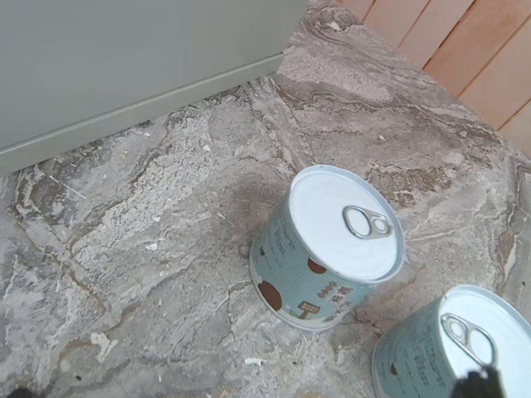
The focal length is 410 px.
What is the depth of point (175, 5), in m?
0.250
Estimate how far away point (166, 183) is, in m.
0.285
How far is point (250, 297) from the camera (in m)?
0.254
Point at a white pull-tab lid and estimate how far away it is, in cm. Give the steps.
Pixel: (345, 221)
Edges: (309, 167), (381, 277)
Size in the image = sqrt((381 - 309)**2 + (277 - 167)**2) = 131 px
Actual size ~ 7.3 cm
Distance from the camera = focal length * actual size / size in the image = 410 * 7.3 / 131 = 22.8 cm
